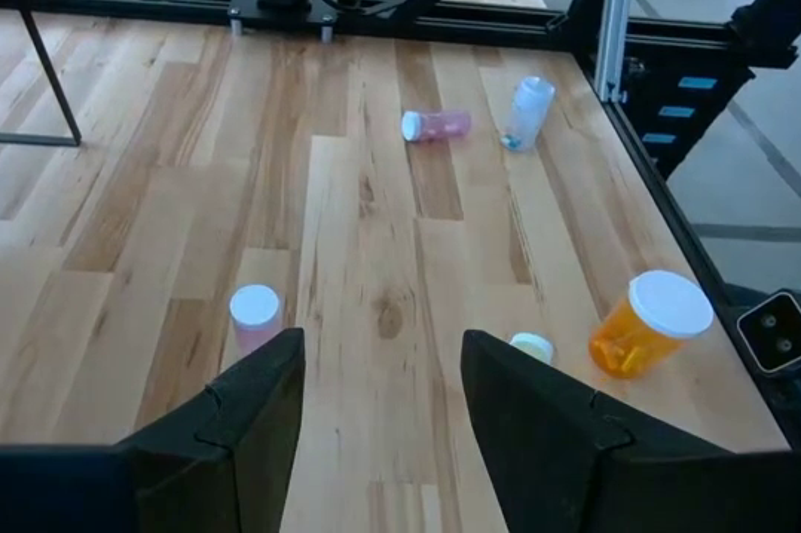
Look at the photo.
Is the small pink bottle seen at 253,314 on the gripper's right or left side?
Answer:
Left
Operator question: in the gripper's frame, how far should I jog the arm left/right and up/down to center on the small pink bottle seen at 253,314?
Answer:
Left: 61 mm and down: 55 mm
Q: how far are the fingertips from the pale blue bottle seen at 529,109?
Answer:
Around 390 mm
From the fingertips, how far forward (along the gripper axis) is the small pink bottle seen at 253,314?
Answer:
Around 138 mm
